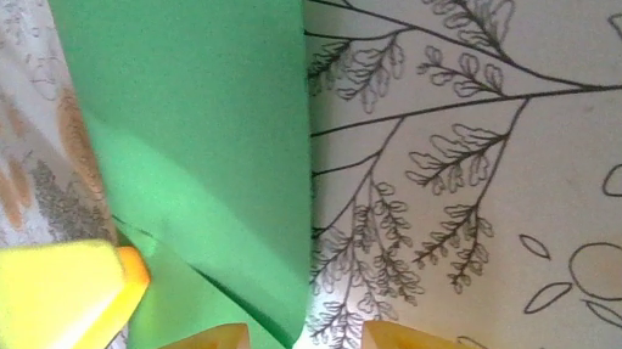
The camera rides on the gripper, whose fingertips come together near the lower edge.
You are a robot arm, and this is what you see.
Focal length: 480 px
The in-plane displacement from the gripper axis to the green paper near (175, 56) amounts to 3.0 cm left and 4.8 cm up.
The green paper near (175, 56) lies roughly 7.0 cm from the fingertips.
